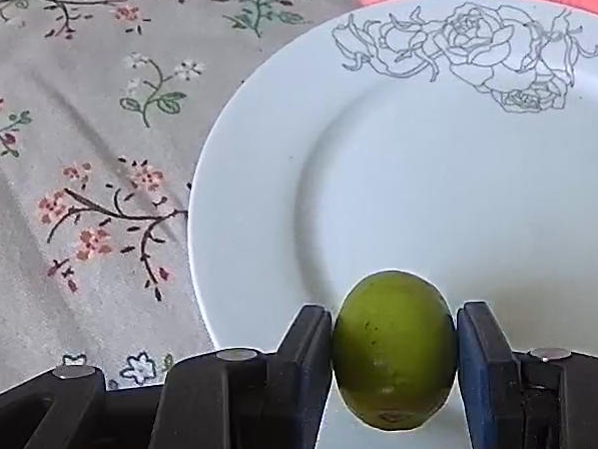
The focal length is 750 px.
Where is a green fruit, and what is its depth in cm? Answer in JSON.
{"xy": [391, 334], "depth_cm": 14.2}
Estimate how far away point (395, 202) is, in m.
0.228
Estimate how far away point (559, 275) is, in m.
0.217
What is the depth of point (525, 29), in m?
0.278
